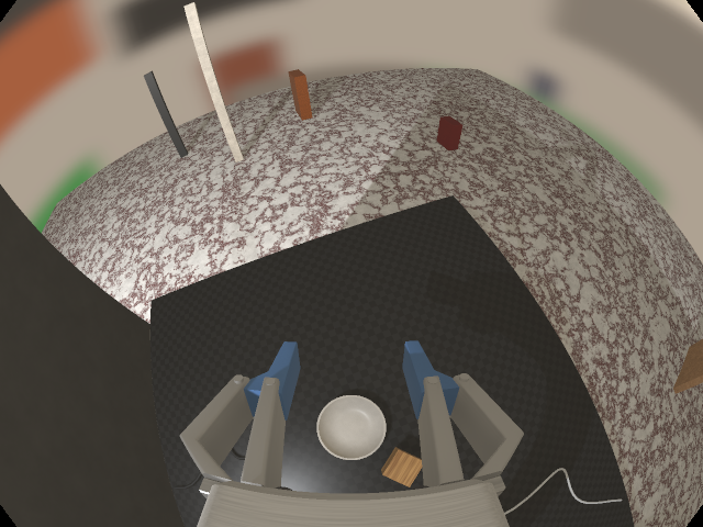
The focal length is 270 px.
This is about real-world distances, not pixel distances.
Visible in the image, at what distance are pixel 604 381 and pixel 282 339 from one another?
69.76 inches

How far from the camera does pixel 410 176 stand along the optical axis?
6.362 ft

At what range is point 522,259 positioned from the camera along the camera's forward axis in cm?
145.1

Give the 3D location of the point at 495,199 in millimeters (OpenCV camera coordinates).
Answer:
(1094, -487, 1765)

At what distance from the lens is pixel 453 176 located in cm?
192.7

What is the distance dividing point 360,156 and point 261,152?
0.98 m

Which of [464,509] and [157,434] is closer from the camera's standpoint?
[464,509]

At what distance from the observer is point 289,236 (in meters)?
1.66

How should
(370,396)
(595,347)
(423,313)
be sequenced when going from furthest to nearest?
(595,347)
(423,313)
(370,396)

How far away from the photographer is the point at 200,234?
1.74 meters

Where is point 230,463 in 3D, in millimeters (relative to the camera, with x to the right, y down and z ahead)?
(-201, 332, 318)

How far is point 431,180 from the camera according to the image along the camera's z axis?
1.90 m

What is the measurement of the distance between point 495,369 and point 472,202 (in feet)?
5.34

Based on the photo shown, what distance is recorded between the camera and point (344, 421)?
14.17 inches

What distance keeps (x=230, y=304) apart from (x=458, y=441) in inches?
19.11

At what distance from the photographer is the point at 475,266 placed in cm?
50.7

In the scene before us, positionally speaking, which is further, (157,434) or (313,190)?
(313,190)
